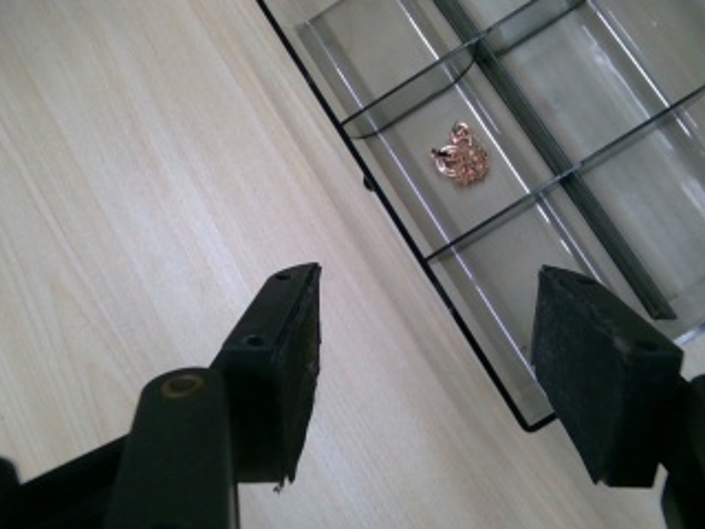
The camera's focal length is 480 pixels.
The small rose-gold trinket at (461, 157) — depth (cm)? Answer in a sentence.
In this image, the depth of the small rose-gold trinket at (461, 157) is roughly 19.1 cm.

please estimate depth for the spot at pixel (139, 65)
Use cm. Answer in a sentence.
From the viewpoint of this photo, the spot at pixel (139, 65) is 22.6 cm away.

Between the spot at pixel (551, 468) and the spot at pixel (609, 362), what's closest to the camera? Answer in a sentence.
Comparing the spot at pixel (551, 468) with the spot at pixel (609, 362), the nearer to the camera is the spot at pixel (609, 362).

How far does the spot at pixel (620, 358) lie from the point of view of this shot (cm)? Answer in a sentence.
The spot at pixel (620, 358) is at a depth of 6.8 cm.

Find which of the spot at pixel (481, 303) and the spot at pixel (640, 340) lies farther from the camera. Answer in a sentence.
Of the two, the spot at pixel (481, 303) and the spot at pixel (640, 340), the farther is the spot at pixel (481, 303).

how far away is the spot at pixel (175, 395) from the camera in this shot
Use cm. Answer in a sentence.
Seen from the camera, the spot at pixel (175, 395) lies at a depth of 6.6 cm.

